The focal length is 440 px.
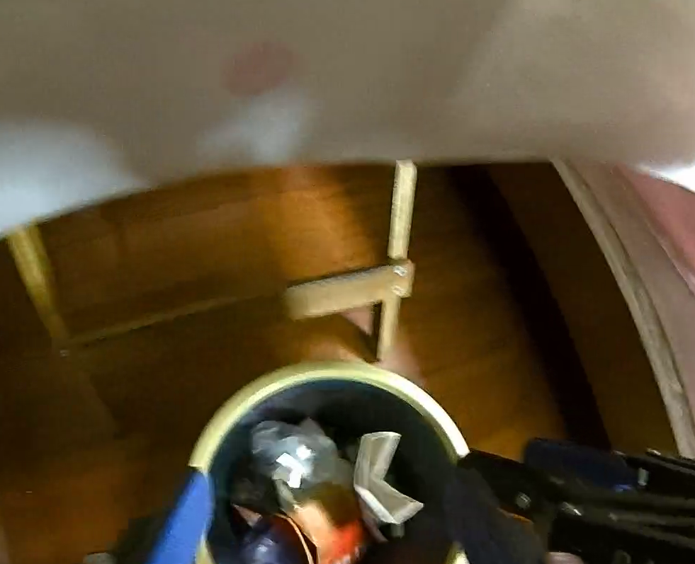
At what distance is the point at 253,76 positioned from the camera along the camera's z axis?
6.3 centimetres

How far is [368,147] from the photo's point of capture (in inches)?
3.64

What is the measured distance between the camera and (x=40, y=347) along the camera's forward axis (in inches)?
19.94

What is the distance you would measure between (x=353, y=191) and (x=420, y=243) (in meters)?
0.15

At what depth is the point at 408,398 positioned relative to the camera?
355 mm

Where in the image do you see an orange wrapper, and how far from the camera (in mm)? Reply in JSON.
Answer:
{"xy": [331, 536], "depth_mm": 374}

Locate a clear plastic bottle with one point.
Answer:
(292,454)

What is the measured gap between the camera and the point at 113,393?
19.94 inches

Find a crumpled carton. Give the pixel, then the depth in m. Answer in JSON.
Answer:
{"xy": [373, 489], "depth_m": 0.391}

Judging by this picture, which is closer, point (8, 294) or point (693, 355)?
point (693, 355)

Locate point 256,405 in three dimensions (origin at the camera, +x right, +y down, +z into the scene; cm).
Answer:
(-7.2, 9.7, 33.4)

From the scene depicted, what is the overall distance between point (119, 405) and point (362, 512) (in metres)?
0.34

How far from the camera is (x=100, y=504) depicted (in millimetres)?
438

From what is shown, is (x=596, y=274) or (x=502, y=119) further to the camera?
(x=596, y=274)

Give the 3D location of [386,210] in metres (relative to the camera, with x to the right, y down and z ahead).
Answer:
(0.067, -0.125, 0.757)

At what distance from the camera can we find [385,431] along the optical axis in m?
0.41

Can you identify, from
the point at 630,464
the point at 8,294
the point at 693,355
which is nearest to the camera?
the point at 630,464

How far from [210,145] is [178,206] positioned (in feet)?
2.12

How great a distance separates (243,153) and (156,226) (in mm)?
629

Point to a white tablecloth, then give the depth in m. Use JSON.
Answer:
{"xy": [239, 40], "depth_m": 0.055}

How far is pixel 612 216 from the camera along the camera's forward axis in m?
0.43
